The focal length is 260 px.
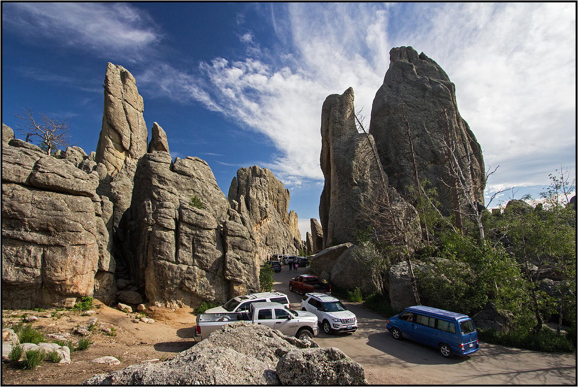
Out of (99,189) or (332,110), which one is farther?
(332,110)

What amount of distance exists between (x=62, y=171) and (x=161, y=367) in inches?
554

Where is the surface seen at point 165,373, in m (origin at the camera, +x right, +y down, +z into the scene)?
(-2.34, 3.41, 5.00)

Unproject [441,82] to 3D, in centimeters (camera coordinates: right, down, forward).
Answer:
(2051, -1491, 3559)

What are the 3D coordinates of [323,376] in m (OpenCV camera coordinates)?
(0.69, 3.64, 5.25)

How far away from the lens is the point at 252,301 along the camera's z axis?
1252cm

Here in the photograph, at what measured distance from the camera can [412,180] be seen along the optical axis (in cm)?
3042

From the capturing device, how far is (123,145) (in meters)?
36.3

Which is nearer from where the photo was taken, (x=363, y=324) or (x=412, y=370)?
(x=412, y=370)

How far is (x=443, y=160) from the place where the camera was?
101 feet

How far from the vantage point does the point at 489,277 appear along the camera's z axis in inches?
520

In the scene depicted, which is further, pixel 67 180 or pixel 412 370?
pixel 67 180

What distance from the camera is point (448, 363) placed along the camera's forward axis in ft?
32.4

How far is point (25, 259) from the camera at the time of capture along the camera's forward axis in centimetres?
1223

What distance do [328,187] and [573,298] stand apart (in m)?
25.1

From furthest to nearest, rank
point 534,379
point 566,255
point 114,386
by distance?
1. point 566,255
2. point 534,379
3. point 114,386

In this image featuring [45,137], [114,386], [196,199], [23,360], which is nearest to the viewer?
[114,386]

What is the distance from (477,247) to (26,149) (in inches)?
1002

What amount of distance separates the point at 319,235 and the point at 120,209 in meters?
32.9

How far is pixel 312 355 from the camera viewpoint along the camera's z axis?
5.56 meters

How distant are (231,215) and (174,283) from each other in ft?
21.4

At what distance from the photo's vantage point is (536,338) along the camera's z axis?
1171cm

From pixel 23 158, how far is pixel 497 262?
24.7 metres
